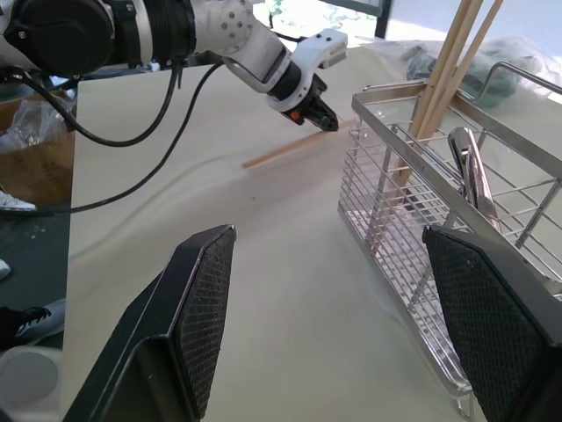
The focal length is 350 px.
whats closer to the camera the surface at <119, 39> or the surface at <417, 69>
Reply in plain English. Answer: Looks like the surface at <119, 39>.
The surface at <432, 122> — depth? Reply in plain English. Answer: The camera is 28.3 centimetres from the surface at <432, 122>.
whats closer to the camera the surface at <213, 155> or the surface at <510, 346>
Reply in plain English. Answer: That would be the surface at <510, 346>.
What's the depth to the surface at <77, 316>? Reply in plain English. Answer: Depth: 28.5 centimetres.
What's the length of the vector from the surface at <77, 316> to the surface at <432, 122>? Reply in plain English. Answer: roughly 33.4 centimetres
